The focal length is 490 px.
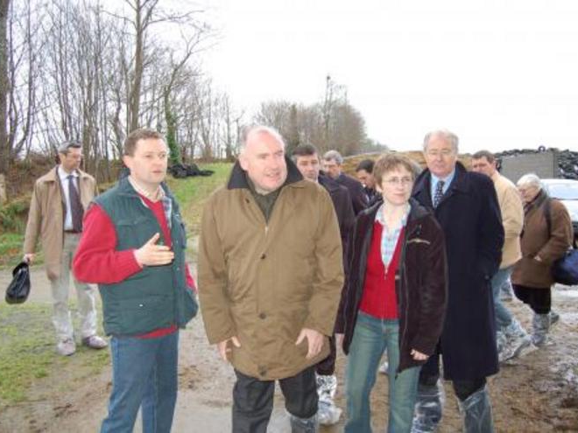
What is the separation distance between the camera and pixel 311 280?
8.91ft

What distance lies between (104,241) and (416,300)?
181 cm

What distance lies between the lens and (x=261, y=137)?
2627 millimetres

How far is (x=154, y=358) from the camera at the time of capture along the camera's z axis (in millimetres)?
2908

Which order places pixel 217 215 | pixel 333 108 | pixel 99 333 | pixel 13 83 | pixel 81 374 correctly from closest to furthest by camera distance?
pixel 217 215
pixel 81 374
pixel 99 333
pixel 13 83
pixel 333 108

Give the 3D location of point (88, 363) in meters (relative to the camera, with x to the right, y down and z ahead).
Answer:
(-2.03, 1.49, 4.94)

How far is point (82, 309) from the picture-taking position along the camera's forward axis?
5.36 m

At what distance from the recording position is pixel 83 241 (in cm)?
273

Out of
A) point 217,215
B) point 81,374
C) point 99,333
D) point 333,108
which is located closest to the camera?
point 217,215

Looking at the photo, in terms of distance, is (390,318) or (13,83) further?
(13,83)

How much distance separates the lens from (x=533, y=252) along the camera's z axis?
5.35m

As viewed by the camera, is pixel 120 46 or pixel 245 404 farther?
pixel 120 46

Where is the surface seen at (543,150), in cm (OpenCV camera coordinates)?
(1181, -305, 2272)

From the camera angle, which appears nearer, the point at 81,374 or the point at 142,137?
the point at 142,137

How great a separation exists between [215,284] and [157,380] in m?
0.84

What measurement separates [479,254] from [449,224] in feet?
0.89

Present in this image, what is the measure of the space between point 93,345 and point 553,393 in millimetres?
4551

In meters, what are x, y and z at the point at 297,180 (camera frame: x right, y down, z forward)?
(0.05, -0.20, 2.70)

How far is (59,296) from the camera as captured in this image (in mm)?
5200

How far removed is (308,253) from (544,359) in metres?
3.71

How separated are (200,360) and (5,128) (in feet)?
62.3

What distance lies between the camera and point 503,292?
768 centimetres

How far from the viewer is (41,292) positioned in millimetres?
9112
